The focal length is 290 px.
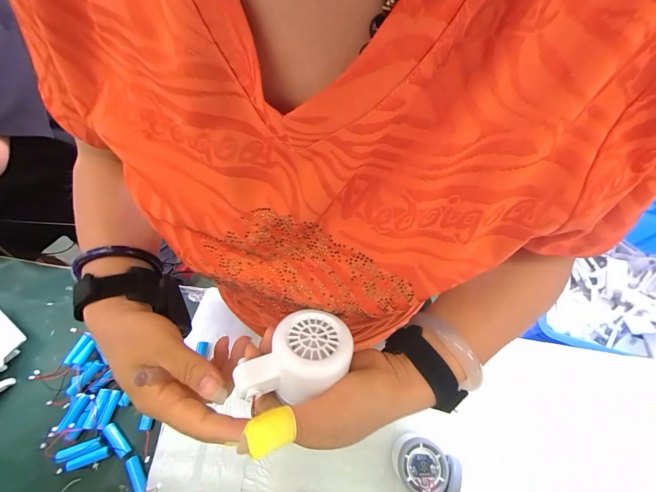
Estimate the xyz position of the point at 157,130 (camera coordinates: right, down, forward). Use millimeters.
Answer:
(-106, -72, 180)

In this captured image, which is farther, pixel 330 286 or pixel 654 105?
pixel 330 286

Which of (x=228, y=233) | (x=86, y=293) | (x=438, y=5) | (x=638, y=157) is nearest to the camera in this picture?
(x=438, y=5)

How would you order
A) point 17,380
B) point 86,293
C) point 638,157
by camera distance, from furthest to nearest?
point 17,380 > point 86,293 > point 638,157

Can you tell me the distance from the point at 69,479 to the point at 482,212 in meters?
0.57

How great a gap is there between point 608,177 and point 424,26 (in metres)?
0.12

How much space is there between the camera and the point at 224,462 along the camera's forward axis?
0.38 metres

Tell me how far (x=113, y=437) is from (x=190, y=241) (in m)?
0.37

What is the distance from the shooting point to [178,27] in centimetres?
13.6

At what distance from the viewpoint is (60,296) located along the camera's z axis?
49.0 cm

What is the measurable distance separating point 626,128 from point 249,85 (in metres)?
0.18

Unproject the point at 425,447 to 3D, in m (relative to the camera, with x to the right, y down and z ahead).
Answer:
(0.120, 0.248, 0.357)

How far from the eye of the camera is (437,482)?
339 millimetres

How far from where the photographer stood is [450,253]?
173 millimetres

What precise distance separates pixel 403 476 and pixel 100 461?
1.297 feet

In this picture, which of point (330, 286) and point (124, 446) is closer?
point (330, 286)

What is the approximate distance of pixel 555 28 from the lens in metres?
0.11

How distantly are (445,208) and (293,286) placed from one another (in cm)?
11.5

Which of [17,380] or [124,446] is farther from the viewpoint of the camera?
[17,380]

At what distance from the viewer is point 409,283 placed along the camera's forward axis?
19.0 centimetres

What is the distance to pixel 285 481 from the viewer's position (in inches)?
14.64

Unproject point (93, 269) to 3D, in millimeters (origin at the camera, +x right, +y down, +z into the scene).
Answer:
(-198, 20, 244)

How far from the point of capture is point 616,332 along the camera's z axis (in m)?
0.64
